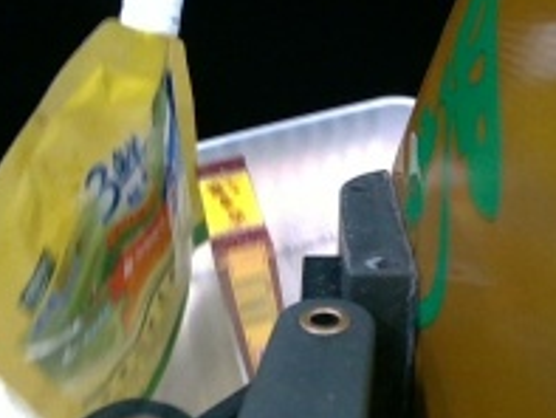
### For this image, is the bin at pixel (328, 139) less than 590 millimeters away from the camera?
Yes.

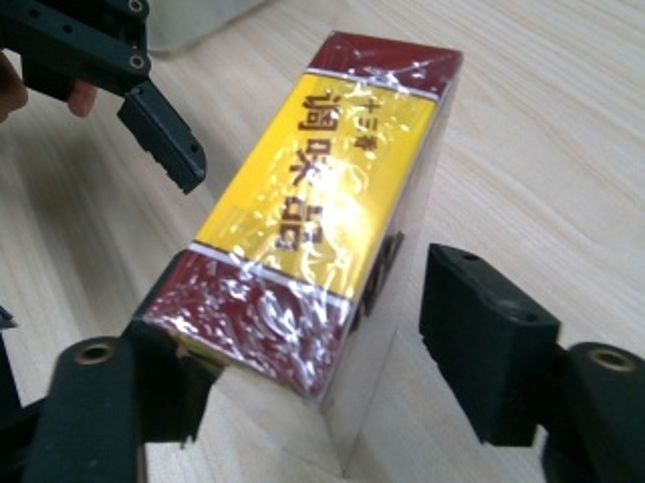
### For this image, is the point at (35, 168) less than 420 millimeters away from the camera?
Yes.

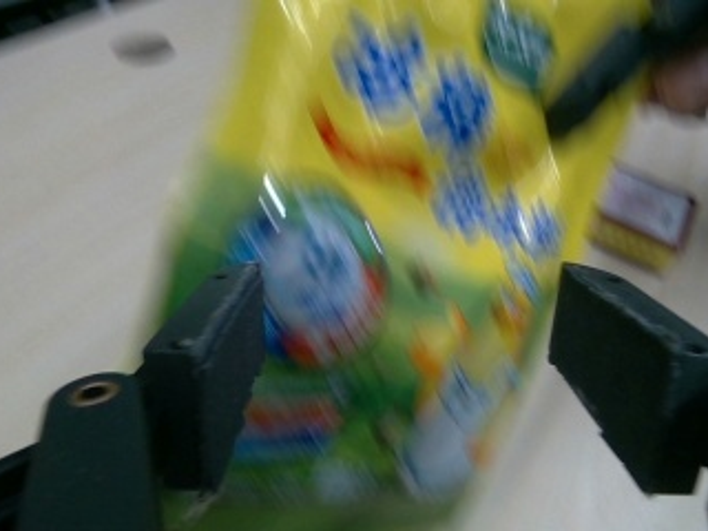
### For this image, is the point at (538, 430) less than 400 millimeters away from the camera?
Yes.

